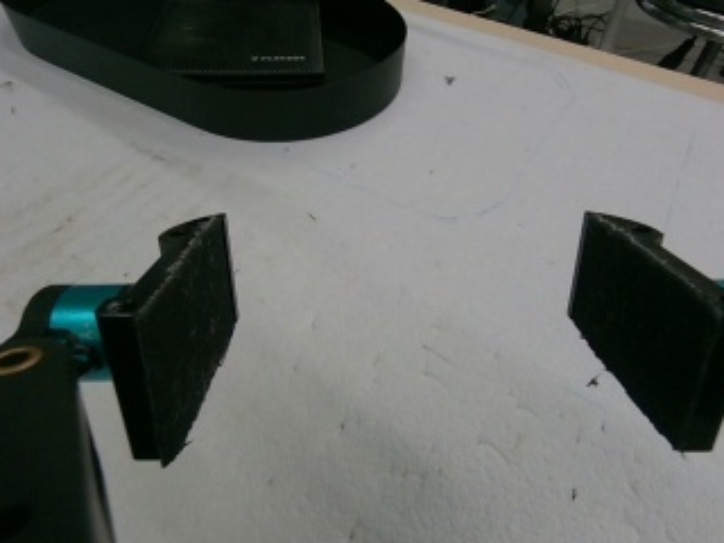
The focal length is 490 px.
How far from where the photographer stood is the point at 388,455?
0.155 meters

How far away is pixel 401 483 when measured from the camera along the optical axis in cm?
15.0

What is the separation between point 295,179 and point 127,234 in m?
0.081

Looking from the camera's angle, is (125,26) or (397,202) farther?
(125,26)

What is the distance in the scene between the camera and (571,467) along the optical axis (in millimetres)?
154

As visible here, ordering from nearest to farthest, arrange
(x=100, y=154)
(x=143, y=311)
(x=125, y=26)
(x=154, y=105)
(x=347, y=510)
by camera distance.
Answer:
(x=143, y=311) < (x=347, y=510) < (x=100, y=154) < (x=154, y=105) < (x=125, y=26)

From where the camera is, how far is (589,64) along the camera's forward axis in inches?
13.14

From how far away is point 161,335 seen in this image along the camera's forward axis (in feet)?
0.258

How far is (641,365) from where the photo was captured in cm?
8.8

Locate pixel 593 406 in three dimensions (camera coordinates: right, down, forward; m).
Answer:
(0.079, 0.046, 0.168)

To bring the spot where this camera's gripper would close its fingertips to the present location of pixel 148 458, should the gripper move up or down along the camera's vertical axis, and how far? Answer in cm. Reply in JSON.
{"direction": "down", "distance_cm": 2.3}

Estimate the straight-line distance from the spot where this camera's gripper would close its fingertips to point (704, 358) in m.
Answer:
0.058

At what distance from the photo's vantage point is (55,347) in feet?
0.228

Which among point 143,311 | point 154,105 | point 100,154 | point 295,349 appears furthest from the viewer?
point 154,105

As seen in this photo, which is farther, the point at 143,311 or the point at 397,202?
the point at 397,202

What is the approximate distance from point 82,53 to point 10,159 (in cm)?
8.1

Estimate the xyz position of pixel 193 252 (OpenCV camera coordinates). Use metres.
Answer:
(-0.032, -0.004, 0.092)

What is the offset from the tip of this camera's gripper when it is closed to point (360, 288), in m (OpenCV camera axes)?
(-0.010, 0.000, 0.087)

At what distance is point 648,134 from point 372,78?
0.161 m

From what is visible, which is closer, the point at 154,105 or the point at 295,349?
the point at 295,349

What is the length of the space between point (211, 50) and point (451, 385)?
0.827ft

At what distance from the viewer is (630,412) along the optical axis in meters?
0.166

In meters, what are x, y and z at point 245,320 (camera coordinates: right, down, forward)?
(-0.045, 0.019, 0.188)

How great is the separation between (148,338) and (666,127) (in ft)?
1.021

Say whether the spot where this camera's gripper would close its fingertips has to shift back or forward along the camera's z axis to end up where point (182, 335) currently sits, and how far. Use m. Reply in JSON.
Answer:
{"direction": "back", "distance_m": 0.027}

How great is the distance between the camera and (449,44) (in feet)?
1.150

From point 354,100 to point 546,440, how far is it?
0.627ft
